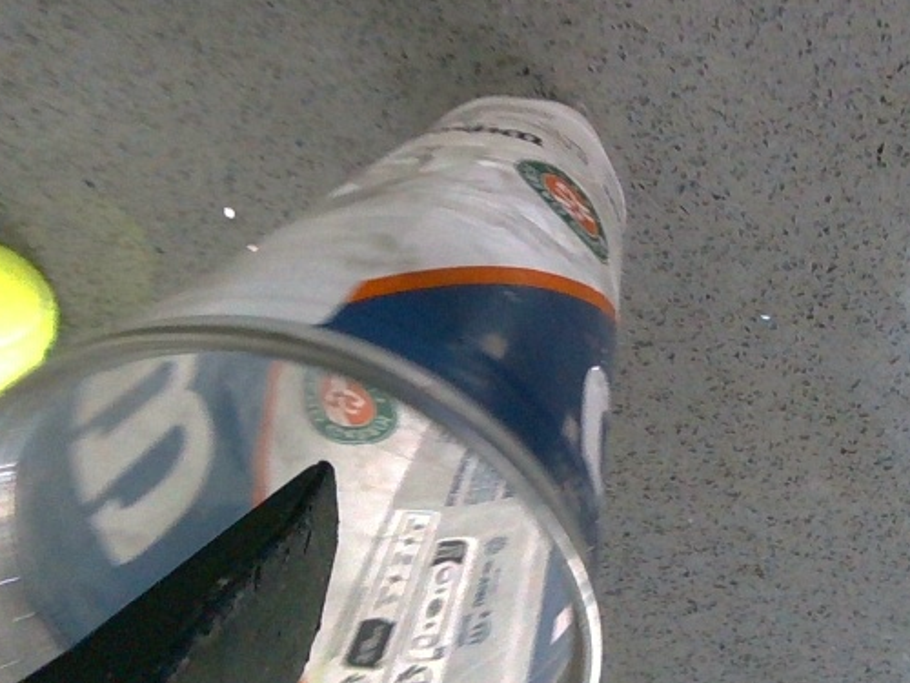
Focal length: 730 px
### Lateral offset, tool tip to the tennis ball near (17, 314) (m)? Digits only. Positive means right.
-0.214

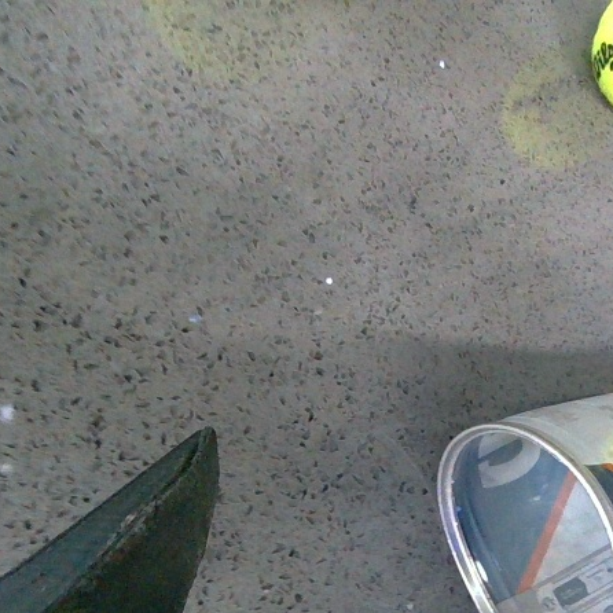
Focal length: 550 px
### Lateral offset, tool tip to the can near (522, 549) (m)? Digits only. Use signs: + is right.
0.038

